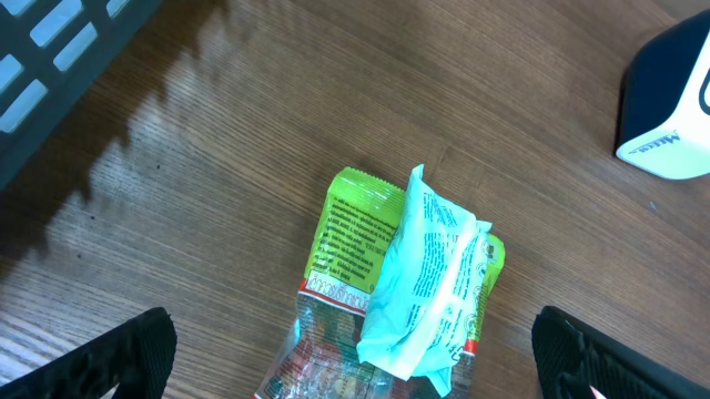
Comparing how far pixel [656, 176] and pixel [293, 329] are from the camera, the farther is pixel [656, 176].
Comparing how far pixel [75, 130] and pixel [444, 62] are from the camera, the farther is pixel [444, 62].
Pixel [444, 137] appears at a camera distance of 11.1 inches.
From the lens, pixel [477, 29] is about 12.3 inches away.
